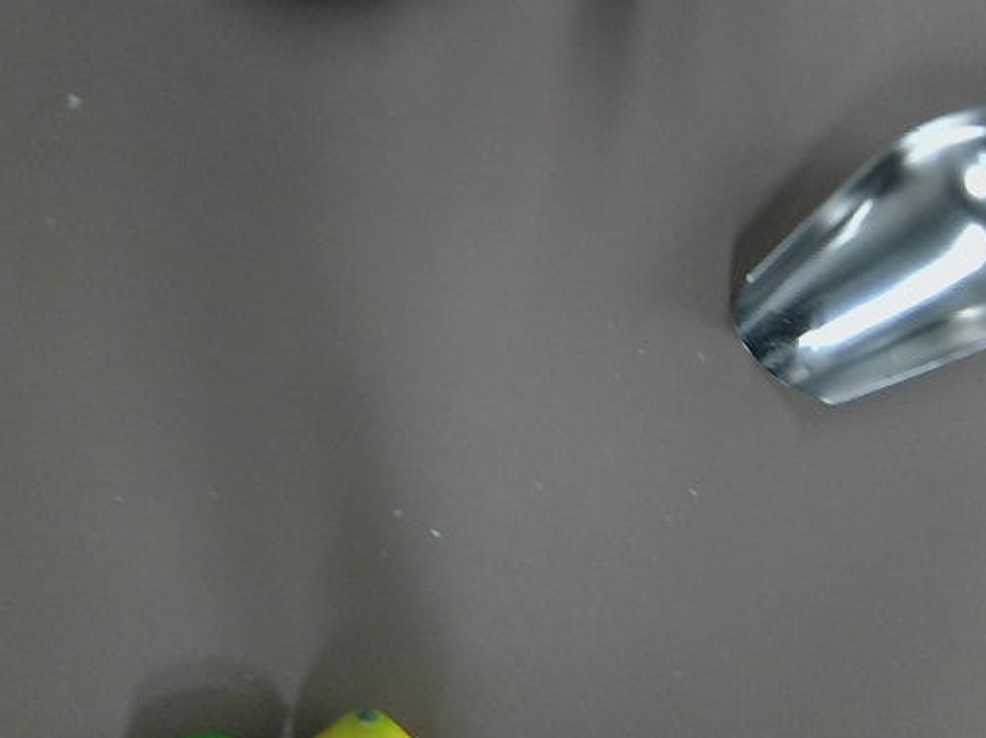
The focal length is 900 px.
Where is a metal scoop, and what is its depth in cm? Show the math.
Pixel: (961, 234)
Edge pixels: (884, 154), (981, 349)
Span in the image = √((981 − 884)² + (349 − 154)²) = 218 px
Real span ≈ 9.4 cm
Depth = focal length × real span ÷ span in the image = 900 × 9.4 ÷ 218 = 38.8 cm
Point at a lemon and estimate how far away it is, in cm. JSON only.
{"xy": [359, 729], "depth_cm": 38.2}
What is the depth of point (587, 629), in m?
0.417
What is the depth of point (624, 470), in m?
0.412
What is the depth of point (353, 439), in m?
0.404
